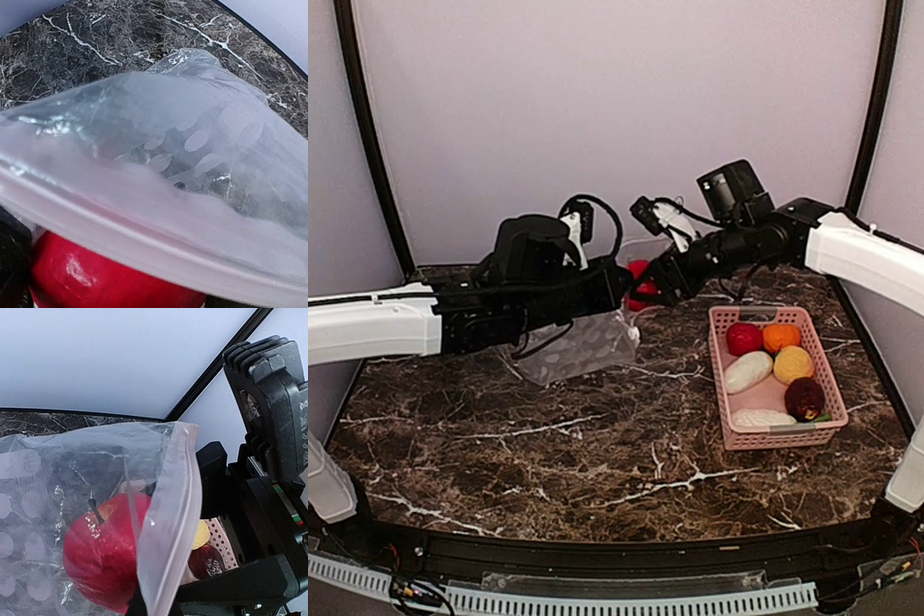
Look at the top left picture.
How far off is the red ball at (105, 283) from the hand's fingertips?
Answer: ~3.4 cm
